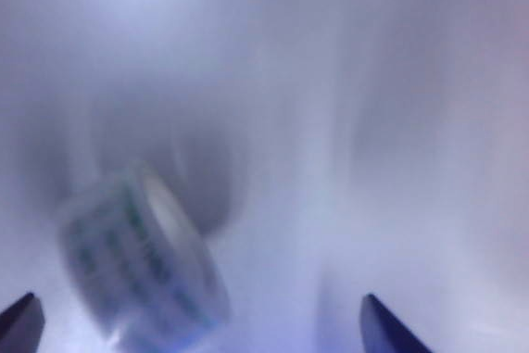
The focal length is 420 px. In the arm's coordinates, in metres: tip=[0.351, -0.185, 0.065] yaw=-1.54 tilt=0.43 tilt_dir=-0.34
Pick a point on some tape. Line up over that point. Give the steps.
Tape: at (141, 256)
Where the gripper would land: (198, 298)
Offset right in the image ≈ -0.013 m
Offset up in the image ≈ 0.011 m
Image right, in the arm's axes = (cos(yaw), sin(yaw)) = (cos(-1.54), sin(-1.54)) = (0.031, -1.000)
Image up, in the arm's axes = (-sin(yaw), cos(yaw)) = (1.000, 0.031)
Move = offset right * image right + offset up * image up = -0.013 * (0.031, -1.000) + 0.011 * (1.000, 0.031) = (0.011, 0.013) m
Goal = tip + move = (0.351, -0.185) + (0.011, 0.013) = (0.362, -0.172) m
Length of the move = sqrt(0.011^2 + 0.013^2) = 0.017 m
Lined up before the move (within 0.02 m)? 0.017 < 0.02, so yes
